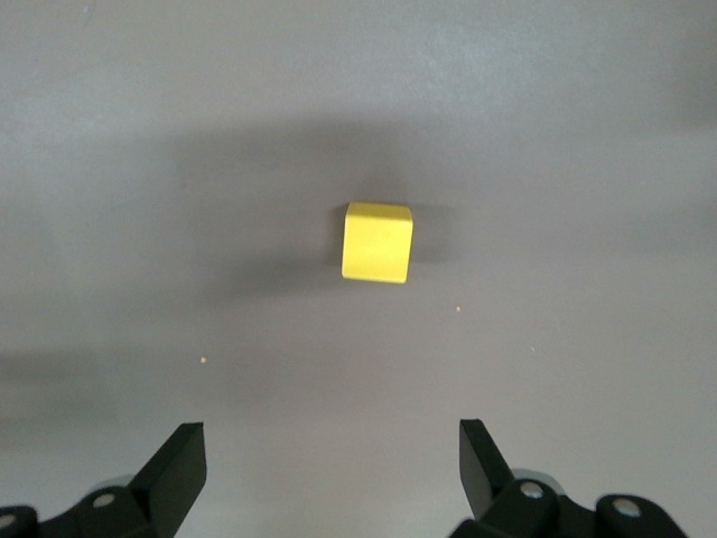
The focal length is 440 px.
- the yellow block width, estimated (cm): 4.9
